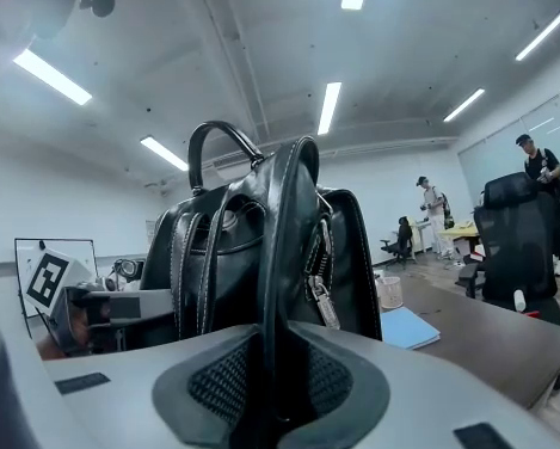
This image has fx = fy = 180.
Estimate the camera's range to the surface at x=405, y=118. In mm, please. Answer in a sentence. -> The estimated depth of the surface at x=405, y=118 from the camera is 3577 mm.
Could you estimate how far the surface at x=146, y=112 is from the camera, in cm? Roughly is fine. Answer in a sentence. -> Relative to the camera, the surface at x=146, y=112 sits at a depth of 223 cm.
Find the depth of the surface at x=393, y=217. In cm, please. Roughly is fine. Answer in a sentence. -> In camera coordinates, the surface at x=393, y=217 has a depth of 402 cm.
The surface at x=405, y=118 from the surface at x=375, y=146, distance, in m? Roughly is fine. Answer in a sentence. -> The straight-line distance between the surface at x=405, y=118 and the surface at x=375, y=146 is 1.08 m.
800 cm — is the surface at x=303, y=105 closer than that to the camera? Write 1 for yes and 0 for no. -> 1
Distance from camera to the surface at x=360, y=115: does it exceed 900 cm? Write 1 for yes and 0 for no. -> 0
